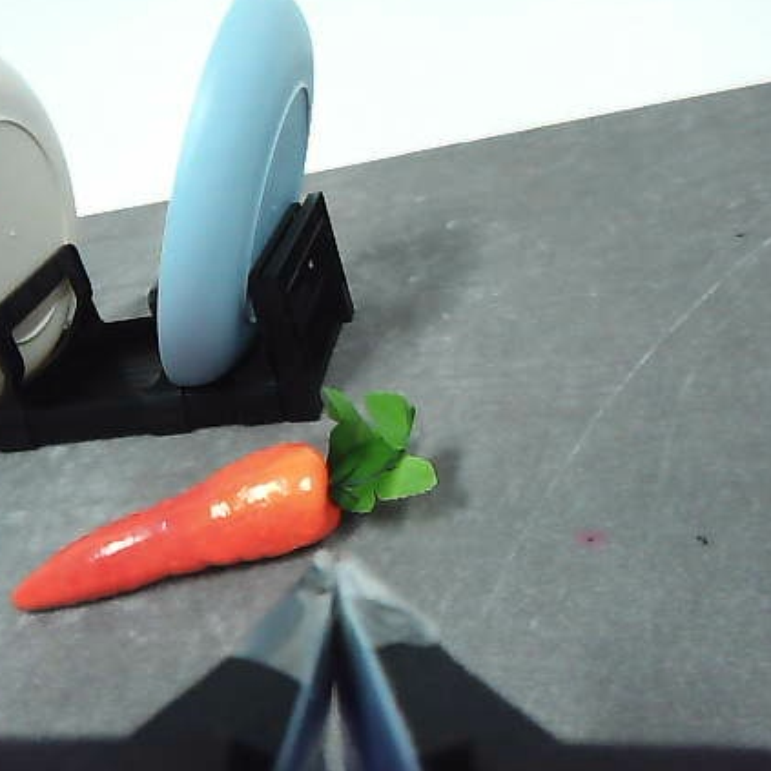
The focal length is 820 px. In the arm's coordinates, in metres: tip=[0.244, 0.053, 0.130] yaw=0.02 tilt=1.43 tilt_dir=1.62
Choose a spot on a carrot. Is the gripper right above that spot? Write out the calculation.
Carrot: at (186, 527)
Where the gripper would land: below the image
Error right in the image: about -0.077 m
Error up in the image: about 0.155 m
Image right, in the arm's axes = (cos(yaw), sin(yaw)) = (cos(0.02), sin(0.02)) = (1.000, 0.020)
Image up, in the arm's axes = (-sin(yaw), cos(yaw)) = (-0.020, 1.000)
Move = error right * image right + error up * image up = -0.077 * (1.000, 0.020) + 0.155 * (-0.020, 1.000) = (-0.080, 0.153) m
Goal = tip + move = (0.244, 0.053) + (-0.080, 0.153) = (0.164, 0.206) m
Distance to move = sqrt((-0.080)^2 + 0.153^2) = 0.173 m
Lined up (within 0.02 m)? 0.173 >= 0.02, so no
